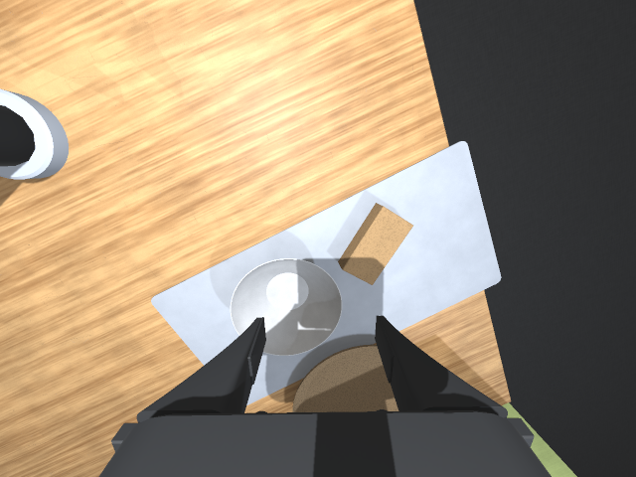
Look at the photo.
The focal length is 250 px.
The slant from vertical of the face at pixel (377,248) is 90°.
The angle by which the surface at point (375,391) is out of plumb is 90°.
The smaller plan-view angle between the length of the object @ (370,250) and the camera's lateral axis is 59°.
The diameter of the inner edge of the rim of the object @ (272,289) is 0.143 meters.
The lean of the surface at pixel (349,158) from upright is 90°.
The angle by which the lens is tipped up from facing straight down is 18°.
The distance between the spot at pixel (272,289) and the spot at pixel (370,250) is 0.152 meters.
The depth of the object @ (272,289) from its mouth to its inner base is 0.048 meters.
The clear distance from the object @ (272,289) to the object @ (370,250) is 0.023 meters.
